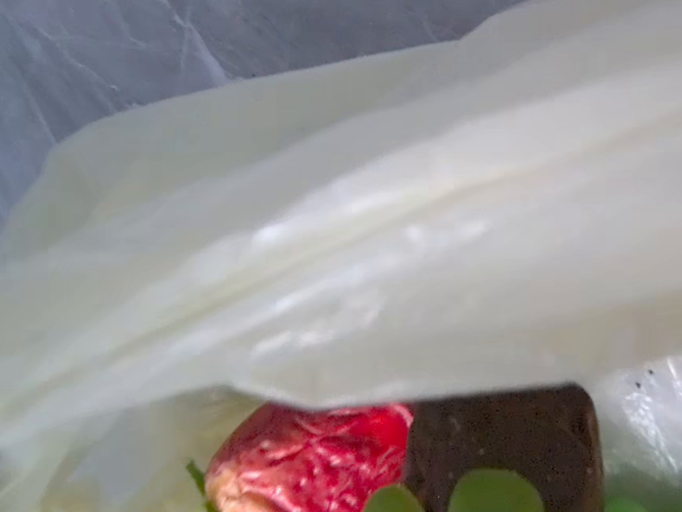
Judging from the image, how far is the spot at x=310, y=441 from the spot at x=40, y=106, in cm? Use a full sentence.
Going straight from the spot at x=310, y=441 to the spot at x=40, y=106 covers 17.7 cm.
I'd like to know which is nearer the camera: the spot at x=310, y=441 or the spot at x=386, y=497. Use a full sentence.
Comparing the spot at x=310, y=441 and the spot at x=386, y=497, the smaller distance from the camera belongs to the spot at x=386, y=497.
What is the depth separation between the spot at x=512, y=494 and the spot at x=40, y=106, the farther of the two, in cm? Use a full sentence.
Behind the spot at x=512, y=494, at a greater camera distance, sits the spot at x=40, y=106, by 15.8 cm.
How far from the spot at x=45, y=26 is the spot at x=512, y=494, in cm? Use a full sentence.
A straight line from the spot at x=512, y=494 to the spot at x=45, y=26 would be 24.7 cm long.
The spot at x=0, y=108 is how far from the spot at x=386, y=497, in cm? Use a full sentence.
The spot at x=0, y=108 lies at a distance from the spot at x=386, y=497 of about 23.5 cm.
